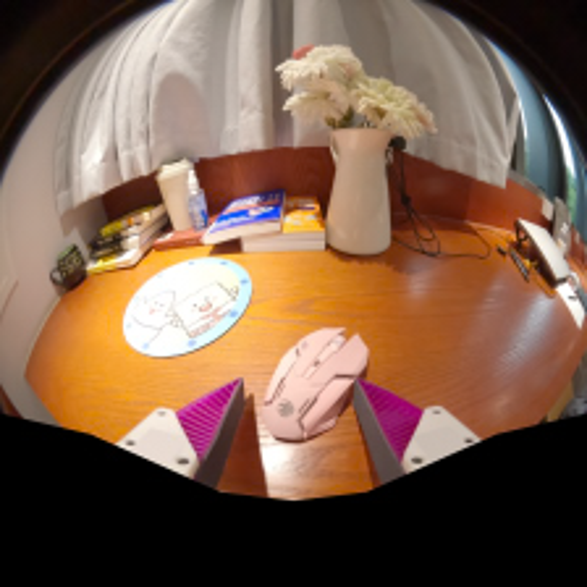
Operator: Point (121, 208) is how far from the camera?
Robot: about 52.3 centimeters
Operator: Need depth of point (347, 436) from the camera.
Robot: about 16.3 centimeters
Operator: Depth of point (441, 171) from the viewer?
Robot: about 45.7 centimeters
Operator: Please compute the straight-line distance between point (347, 436) and point (441, 171).
Robot: about 64.4 centimeters
